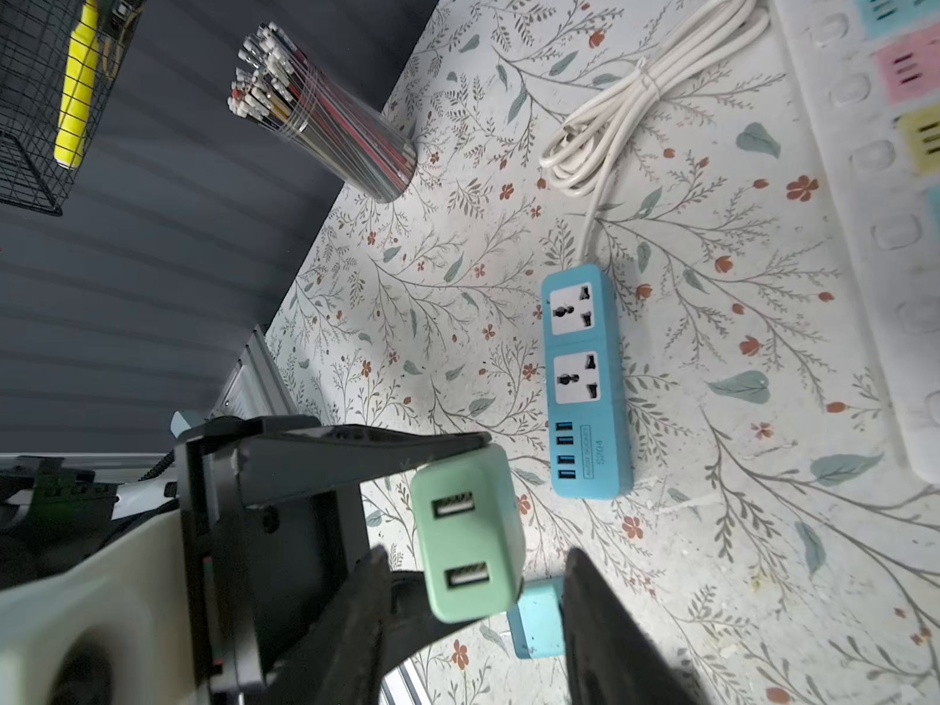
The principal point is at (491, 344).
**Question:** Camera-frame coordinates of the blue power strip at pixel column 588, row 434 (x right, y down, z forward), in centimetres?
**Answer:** [7.8, 6.0, 27.6]

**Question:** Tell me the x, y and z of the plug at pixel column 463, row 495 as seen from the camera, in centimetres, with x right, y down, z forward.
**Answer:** [-0.4, 4.2, 11.5]

